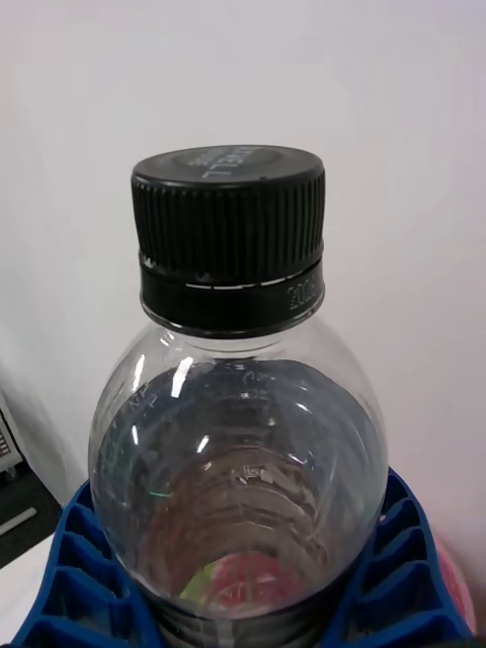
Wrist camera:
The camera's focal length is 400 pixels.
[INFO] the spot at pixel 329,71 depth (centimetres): 21
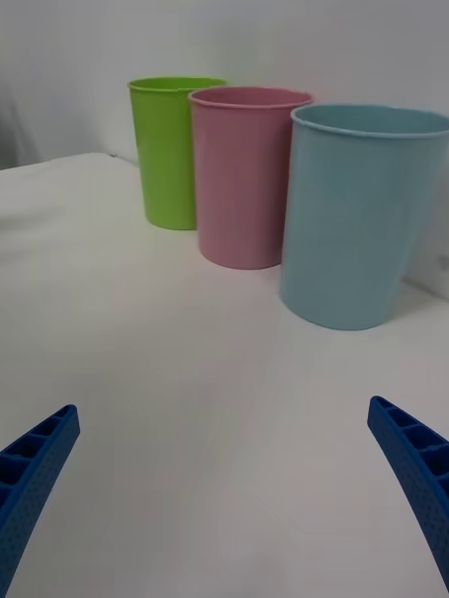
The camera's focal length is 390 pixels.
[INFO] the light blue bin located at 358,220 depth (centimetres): 38
